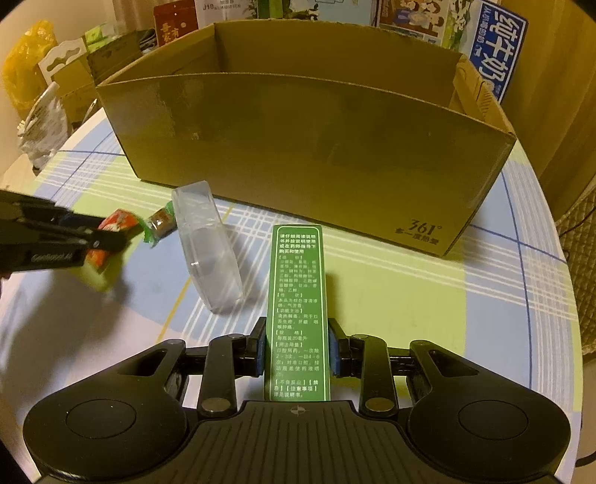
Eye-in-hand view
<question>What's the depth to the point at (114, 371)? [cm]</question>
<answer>The point at (114, 371) sits about 6.1 centimetres away.</answer>
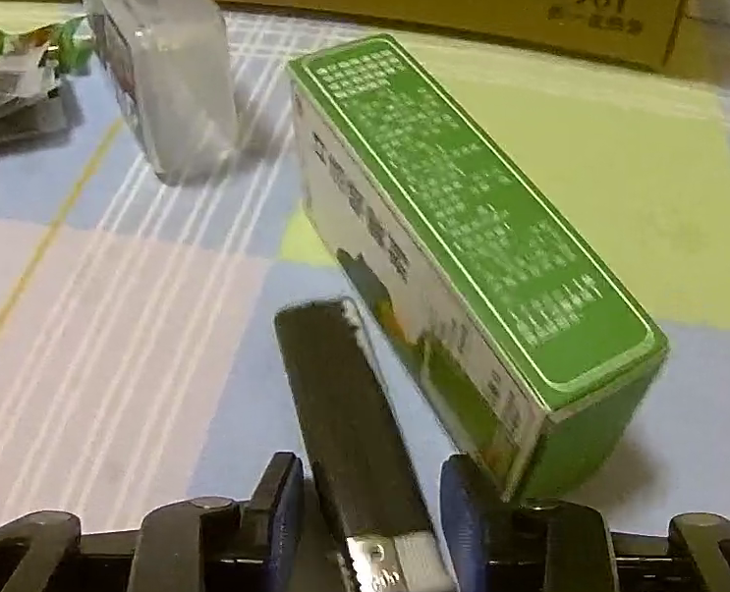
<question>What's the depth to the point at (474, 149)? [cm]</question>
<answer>The point at (474, 149) sits about 16.3 centimetres away.</answer>
